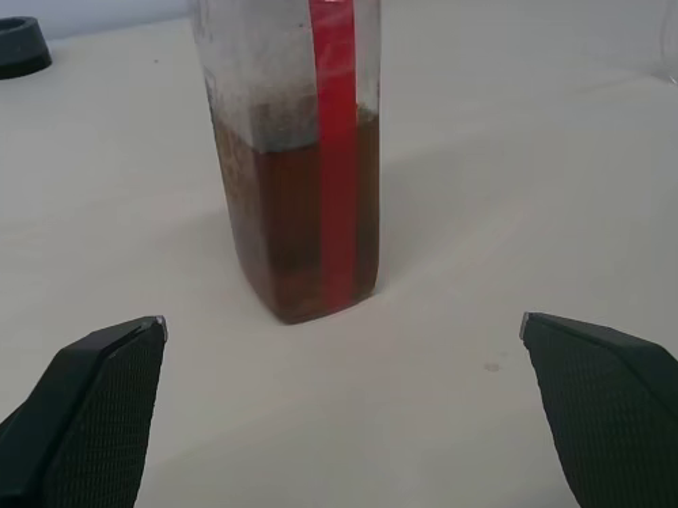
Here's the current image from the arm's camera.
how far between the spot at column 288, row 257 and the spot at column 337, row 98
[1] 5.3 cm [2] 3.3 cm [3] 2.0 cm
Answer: 1
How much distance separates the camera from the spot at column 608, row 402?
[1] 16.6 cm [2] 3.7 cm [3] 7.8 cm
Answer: 3
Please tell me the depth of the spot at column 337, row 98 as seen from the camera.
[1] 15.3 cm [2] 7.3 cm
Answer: 1
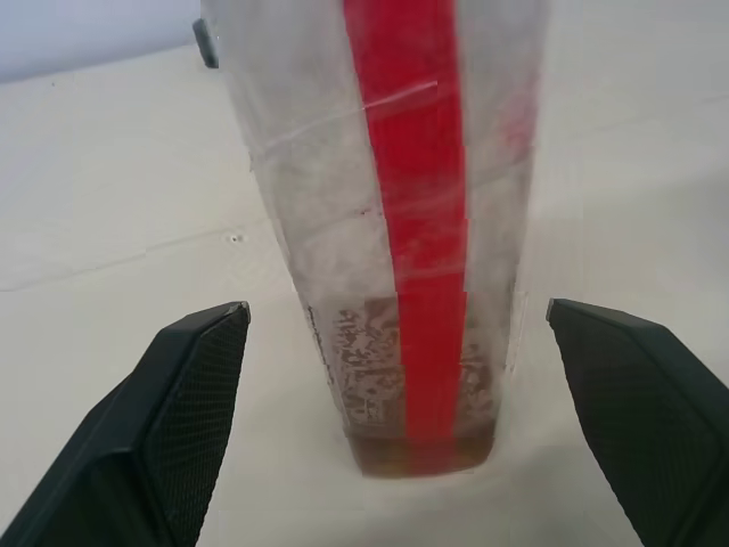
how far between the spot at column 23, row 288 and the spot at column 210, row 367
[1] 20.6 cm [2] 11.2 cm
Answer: 1
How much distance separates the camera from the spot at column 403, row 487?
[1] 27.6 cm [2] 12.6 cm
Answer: 2
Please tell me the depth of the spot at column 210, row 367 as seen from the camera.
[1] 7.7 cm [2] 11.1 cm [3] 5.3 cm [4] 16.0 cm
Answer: 1
